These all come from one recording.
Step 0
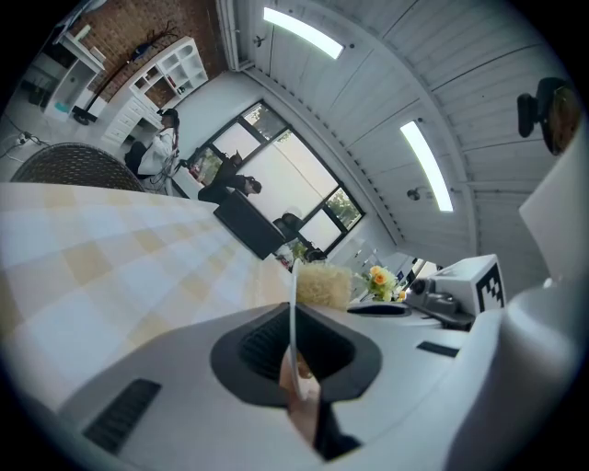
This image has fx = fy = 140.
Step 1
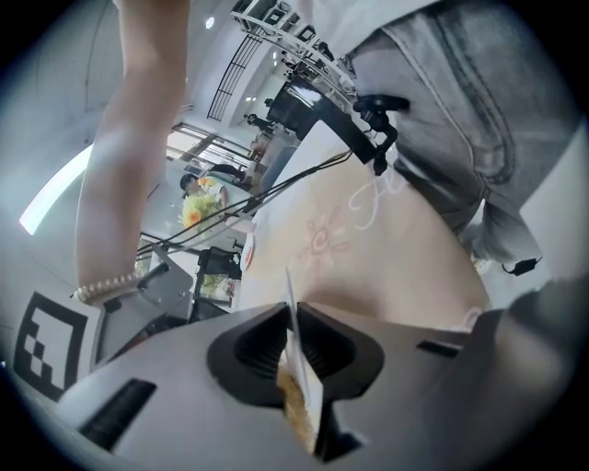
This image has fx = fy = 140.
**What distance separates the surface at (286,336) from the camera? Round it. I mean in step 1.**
0.1 meters

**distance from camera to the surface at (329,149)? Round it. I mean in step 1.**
0.3 meters

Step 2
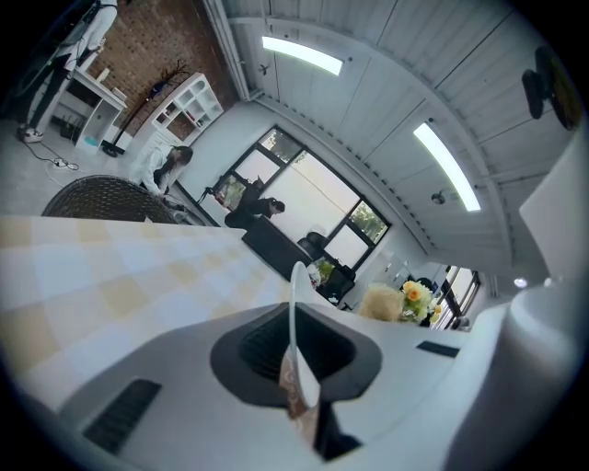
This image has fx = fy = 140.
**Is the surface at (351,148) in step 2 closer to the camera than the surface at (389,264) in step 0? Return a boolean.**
True

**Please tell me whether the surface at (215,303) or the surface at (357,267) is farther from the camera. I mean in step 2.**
The surface at (357,267)

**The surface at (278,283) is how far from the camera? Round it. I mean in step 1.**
0.3 meters

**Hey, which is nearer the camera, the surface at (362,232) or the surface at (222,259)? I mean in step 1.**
The surface at (362,232)

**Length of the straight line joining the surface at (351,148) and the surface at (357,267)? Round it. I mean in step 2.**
2.4 meters

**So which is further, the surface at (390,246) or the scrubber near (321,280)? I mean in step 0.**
The surface at (390,246)

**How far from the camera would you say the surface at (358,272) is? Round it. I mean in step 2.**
2.6 meters

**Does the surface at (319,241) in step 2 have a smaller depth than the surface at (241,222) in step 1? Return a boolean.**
False

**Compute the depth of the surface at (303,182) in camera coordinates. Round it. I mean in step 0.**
2.7 meters

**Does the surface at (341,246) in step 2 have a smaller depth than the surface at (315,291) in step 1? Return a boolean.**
False

